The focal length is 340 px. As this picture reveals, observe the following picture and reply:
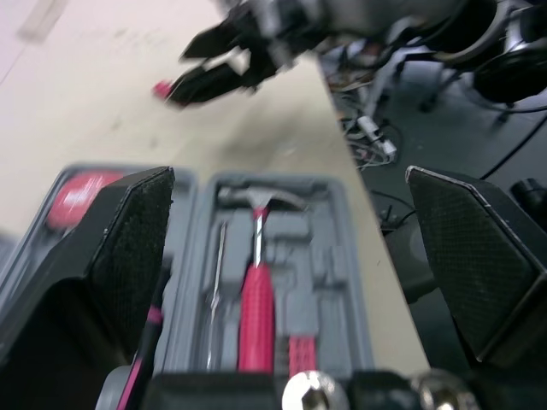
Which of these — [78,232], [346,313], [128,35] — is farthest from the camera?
[128,35]

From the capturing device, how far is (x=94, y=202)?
6.9 centimetres

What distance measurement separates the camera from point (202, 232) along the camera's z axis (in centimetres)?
25.2

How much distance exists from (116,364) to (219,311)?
0.560ft

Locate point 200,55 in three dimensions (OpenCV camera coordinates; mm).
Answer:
(-70, -146, 323)

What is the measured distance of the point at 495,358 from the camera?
0.065 meters

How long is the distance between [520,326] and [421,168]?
4.8cm

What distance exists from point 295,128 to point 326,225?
155 millimetres

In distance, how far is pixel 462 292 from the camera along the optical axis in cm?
7.3

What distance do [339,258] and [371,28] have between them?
0.177 m

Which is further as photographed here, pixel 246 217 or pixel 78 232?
pixel 246 217

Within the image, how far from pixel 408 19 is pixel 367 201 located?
0.513 feet

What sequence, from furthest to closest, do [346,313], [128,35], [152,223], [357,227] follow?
[128,35] > [357,227] > [346,313] > [152,223]

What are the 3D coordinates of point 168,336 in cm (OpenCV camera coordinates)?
(-6.7, 8.4, 21.4)

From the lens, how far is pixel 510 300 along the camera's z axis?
0.198 ft

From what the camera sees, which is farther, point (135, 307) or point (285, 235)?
point (285, 235)

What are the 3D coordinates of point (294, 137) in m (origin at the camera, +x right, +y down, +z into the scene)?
(0.025, -0.078, 0.386)

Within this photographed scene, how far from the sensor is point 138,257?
0.072 m

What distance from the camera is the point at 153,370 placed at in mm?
204

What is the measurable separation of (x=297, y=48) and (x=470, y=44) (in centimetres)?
15.9

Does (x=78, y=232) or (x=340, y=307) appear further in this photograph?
(x=340, y=307)

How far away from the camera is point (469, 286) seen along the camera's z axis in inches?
2.80

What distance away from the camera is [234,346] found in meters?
0.217
